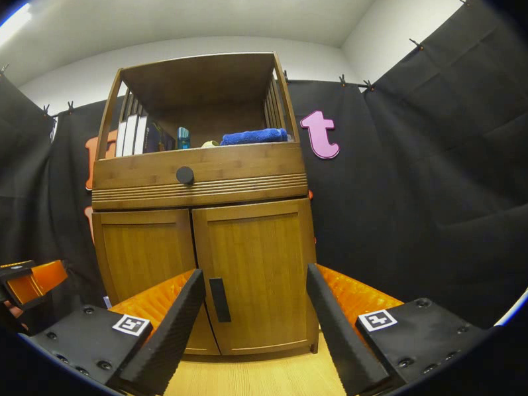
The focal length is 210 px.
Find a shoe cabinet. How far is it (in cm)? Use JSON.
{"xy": [200, 213], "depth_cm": 47.8}
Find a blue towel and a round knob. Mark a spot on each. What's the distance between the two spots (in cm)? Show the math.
Blue towel: pixel (254, 135), depth ≈ 59.6 cm
Round knob: pixel (185, 175), depth ≈ 46.9 cm
Difference in the image plane ≈ 20.6 cm
Depth difference = 59.6 − 46.9 = 12.7 cm
Straight-line distance = √(difference in the image plane² + depth difference²) = √(20.6² + 12.7²) = 24.2 cm
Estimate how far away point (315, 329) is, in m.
0.435
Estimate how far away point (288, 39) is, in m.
1.975
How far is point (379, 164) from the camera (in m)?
1.042
